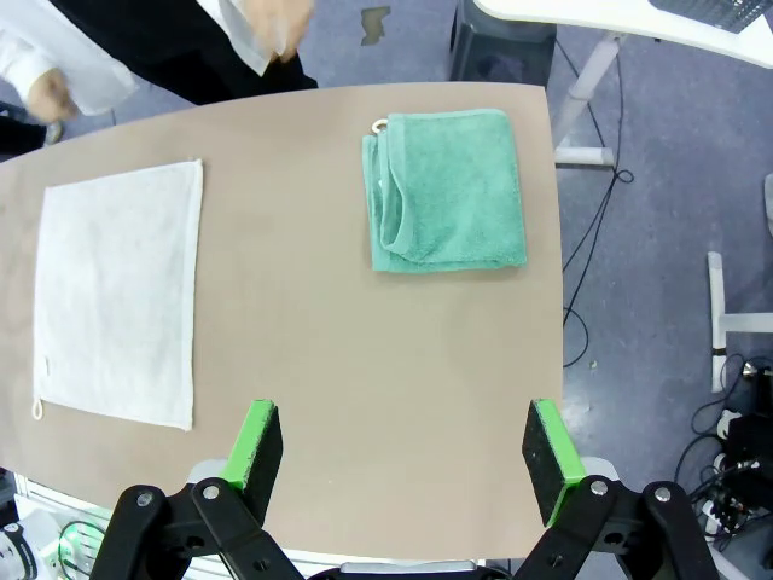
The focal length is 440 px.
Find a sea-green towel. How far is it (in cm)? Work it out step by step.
Location: (441, 169)
Edges: (367, 198), (519, 183)
Span in the image = √((519 - 367)² + (198 - 183)²) = 153 px
Real span ≈ 17.5 cm
Distance = focal length × real span / span in the image = 440 × 17.5 / 153 = 50.3 cm
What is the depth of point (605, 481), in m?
0.092
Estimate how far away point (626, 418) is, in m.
1.301
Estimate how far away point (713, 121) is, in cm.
130.5
